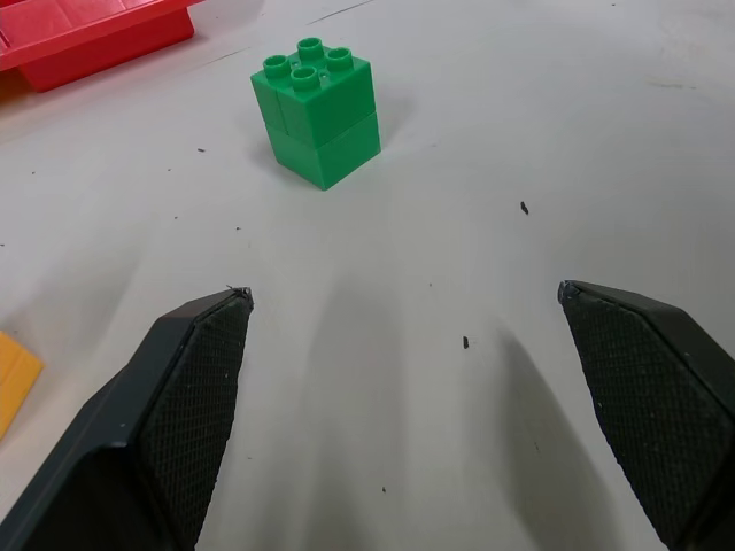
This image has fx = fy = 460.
depth of the spot at pixel <167, 383>
Roughly is fine.
Answer:
Approximately 6 cm.
How far away does the spot at pixel <249, 54> sit from the point where this was shot? Roughly is fine.
Answer:
Approximately 26 cm.
Please tell me the depth of the green cube at pixel <316, 108> as seen from the camera. Roughly is fine.
Answer:
Approximately 15 cm.
In this picture, how far from the camera is the spot at pixel <261, 511>? Roughly is fine.
Answer:
Approximately 10 cm.
Between the green cube at pixel <316, 108> and the spot at pixel <48, 118>, how far is it? Roughly is fine.
Answer:
Approximately 19 cm.
